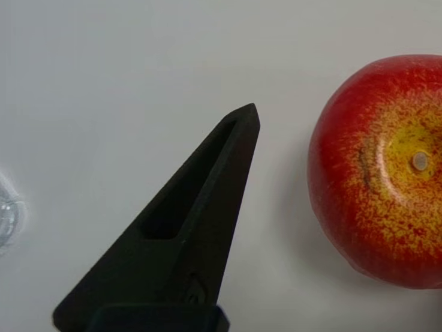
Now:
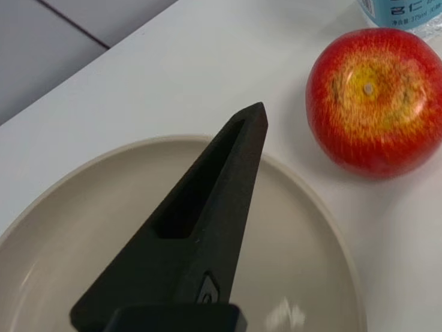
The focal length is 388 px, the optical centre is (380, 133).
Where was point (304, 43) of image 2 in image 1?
out of view
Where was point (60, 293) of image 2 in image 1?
out of view
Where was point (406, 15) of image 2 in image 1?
out of view
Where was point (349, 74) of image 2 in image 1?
moved
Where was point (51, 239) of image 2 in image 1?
out of view
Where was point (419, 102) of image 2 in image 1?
moved
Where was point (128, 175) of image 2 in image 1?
out of view
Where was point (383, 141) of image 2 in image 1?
moved
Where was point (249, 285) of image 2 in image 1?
out of view
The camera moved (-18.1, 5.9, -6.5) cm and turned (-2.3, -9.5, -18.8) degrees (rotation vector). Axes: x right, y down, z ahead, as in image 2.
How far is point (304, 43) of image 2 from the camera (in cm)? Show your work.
In image 1: out of view, so can't triangulate
Depth ~ 26.6 cm
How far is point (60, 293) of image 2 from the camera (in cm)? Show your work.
In image 1: out of view, so can't triangulate
Depth ~ 21.4 cm
